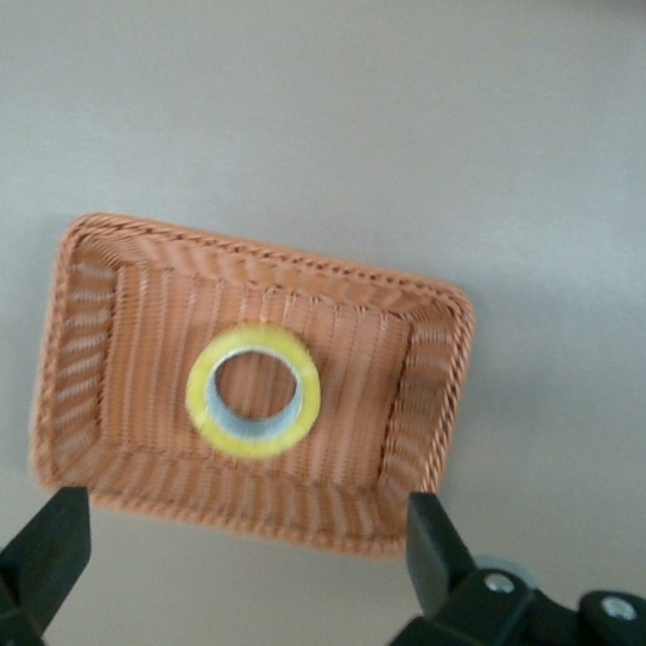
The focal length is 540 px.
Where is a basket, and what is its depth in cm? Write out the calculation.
Location: (83, 341)
Edge pixels: (44, 348), (453, 427)
Size in pixels = √((453 - 44)² + (427 - 348)²) = 417 px
Actual size ≈ 34.6 cm
Depth = focal length × actual size / size in pixels = 540 × 34.6 / 417 = 44.8 cm
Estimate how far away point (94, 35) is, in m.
0.469
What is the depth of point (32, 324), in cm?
49.7
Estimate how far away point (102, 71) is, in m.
0.472
